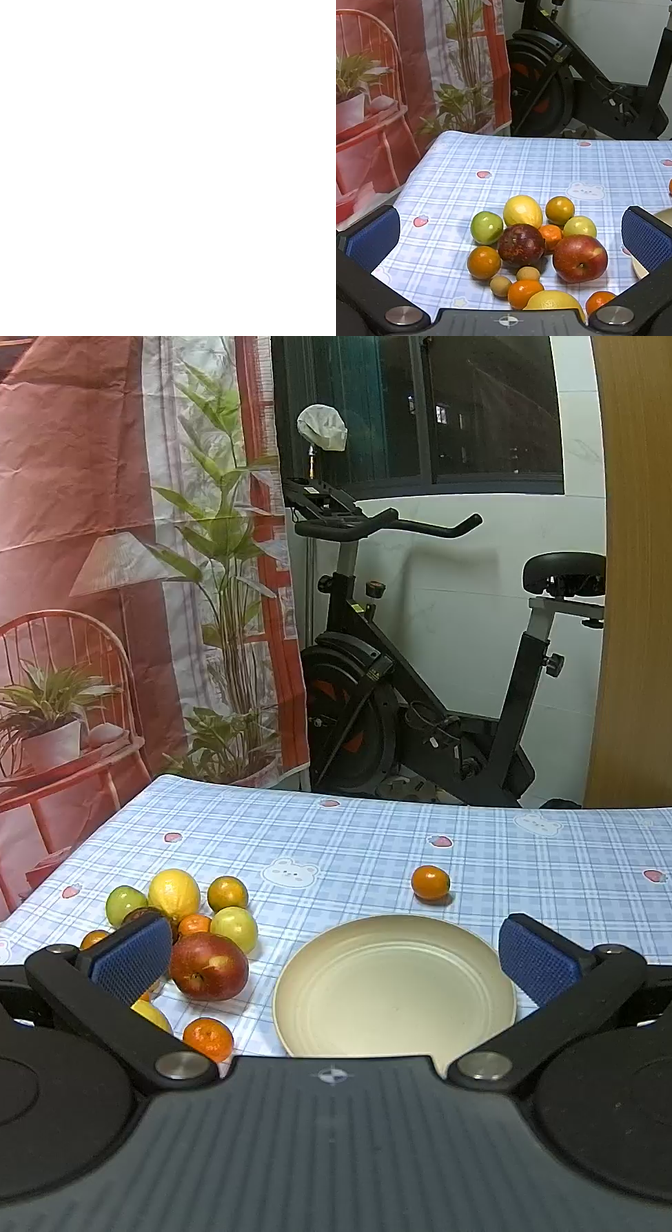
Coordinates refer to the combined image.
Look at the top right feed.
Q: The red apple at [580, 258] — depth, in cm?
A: 35.3 cm
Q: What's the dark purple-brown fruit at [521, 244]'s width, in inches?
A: 2.1 in
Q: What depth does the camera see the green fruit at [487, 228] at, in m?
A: 0.429 m
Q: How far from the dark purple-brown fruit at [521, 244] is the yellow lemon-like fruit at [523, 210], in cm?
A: 6.6 cm
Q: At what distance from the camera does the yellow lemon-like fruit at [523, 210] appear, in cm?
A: 43.9 cm
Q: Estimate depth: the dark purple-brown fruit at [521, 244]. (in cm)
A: 37.8 cm
